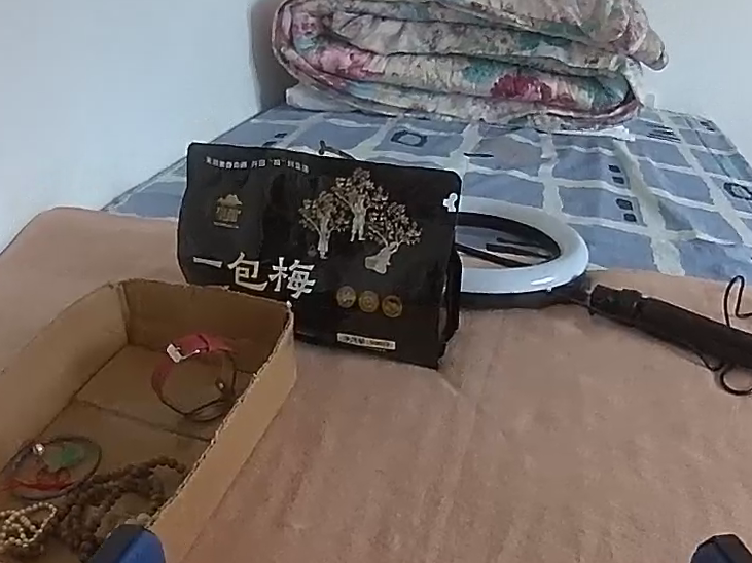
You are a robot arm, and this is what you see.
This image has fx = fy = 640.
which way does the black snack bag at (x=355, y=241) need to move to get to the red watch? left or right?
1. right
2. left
2. left

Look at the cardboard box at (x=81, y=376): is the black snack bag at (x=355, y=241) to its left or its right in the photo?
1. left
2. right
2. right

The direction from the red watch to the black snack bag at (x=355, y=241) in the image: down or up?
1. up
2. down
1. up

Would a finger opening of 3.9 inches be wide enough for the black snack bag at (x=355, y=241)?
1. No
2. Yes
1. No

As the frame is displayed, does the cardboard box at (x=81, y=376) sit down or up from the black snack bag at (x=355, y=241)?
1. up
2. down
2. down

